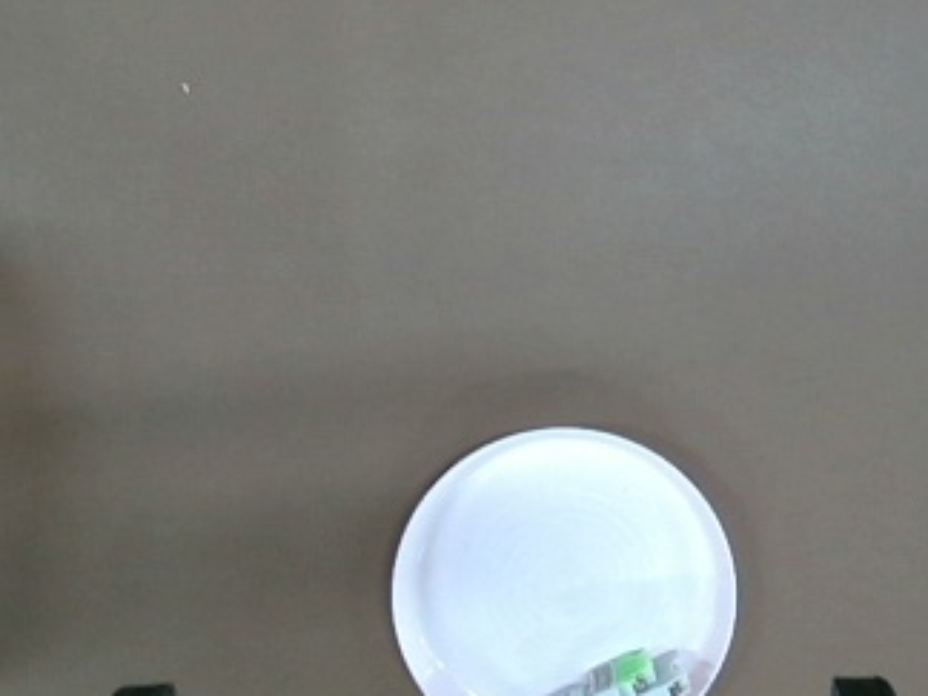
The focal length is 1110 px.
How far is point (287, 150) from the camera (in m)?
0.59
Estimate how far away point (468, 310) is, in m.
0.60
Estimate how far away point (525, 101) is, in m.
0.59
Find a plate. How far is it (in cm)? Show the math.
Position in the image: (562, 551)
Endpoints: (393, 595), (734, 595)
Apparent size = 734 - 393 = 341 px
Actual size ~ 18.4 cm
Depth = focal length * actual size / apparent size = 1110 * 18.4 / 341 = 59.9 cm
